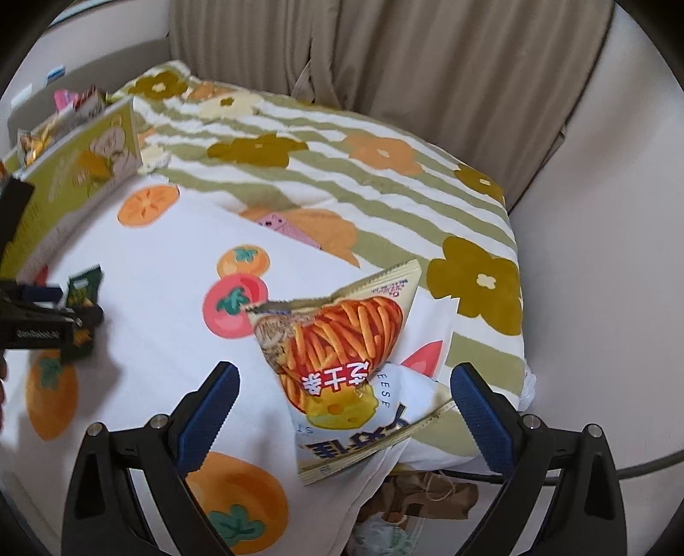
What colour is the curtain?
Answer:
Beige
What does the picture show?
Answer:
A robot gripper is open around a snack bag on a white cloth with fruit and tomato prints, with striped floral bedding, a curtain and a green box of packets nearby.
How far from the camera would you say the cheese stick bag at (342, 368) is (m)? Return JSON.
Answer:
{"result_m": 0.115}
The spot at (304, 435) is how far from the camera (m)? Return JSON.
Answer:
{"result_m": 0.114}
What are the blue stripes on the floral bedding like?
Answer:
The stripes are green, not blue.
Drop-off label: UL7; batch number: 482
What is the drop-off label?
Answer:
It's UL7.
